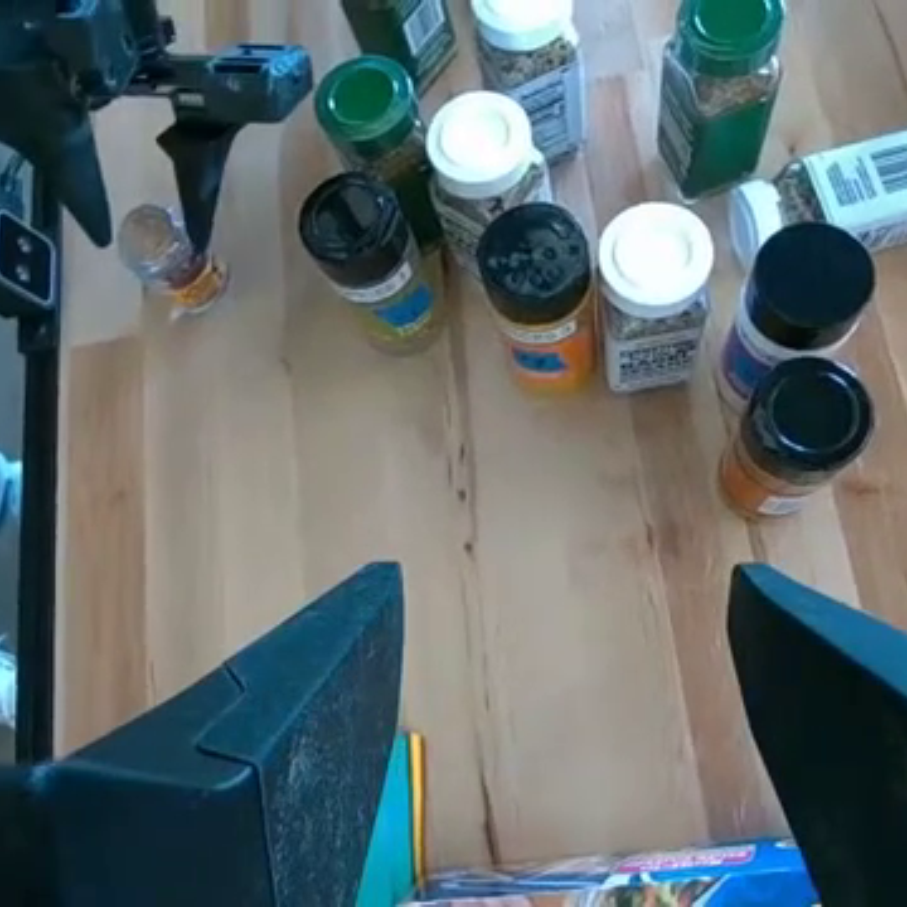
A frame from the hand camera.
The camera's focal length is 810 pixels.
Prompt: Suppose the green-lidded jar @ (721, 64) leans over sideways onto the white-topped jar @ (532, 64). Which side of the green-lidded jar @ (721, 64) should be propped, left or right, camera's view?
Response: left

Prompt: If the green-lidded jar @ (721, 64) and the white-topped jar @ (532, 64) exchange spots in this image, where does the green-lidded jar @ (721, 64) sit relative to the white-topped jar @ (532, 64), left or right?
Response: left

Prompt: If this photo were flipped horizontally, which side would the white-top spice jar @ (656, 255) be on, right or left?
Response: left

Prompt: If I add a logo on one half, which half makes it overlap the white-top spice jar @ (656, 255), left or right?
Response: right

